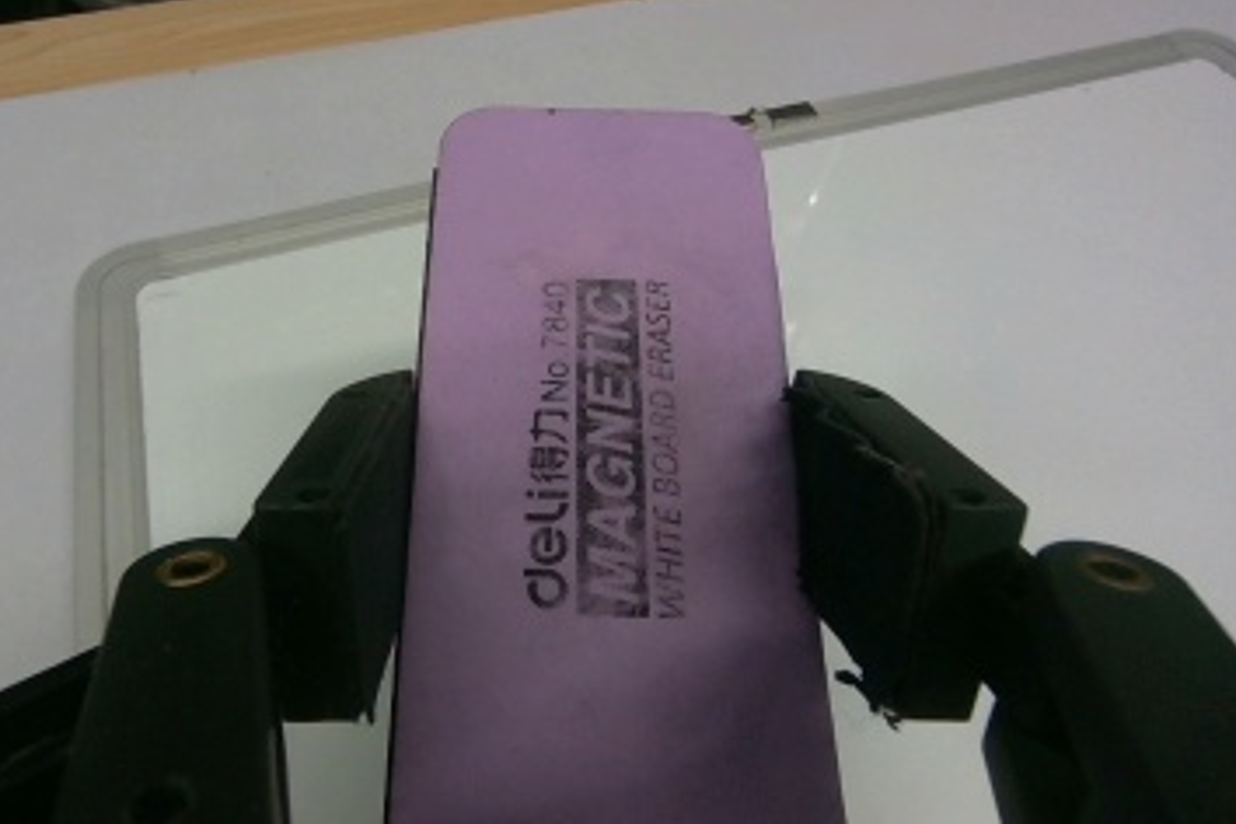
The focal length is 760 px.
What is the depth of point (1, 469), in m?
0.209
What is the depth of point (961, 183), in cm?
26.4
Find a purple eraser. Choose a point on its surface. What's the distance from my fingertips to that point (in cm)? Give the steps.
Where the fingertips would meet: at (595, 456), depth ≈ 11.4 cm
Purple eraser: at (616, 696), depth ≈ 7.9 cm
Ahead = object depth − fingertip depth = 7.9 − 11.4 = -3.5 cm
Right of the fingertips ≈ -0.1 cm
Down from the fingertips ≈ 2.3 cm
Straight-line distance = √(ahead² + right² + down²) = √((-3.5)² + (-0.1)² + 2.3²) = 4.2 cm
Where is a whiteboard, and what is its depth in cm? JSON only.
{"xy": [1021, 239], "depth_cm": 25.0}
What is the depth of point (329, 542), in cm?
6.8
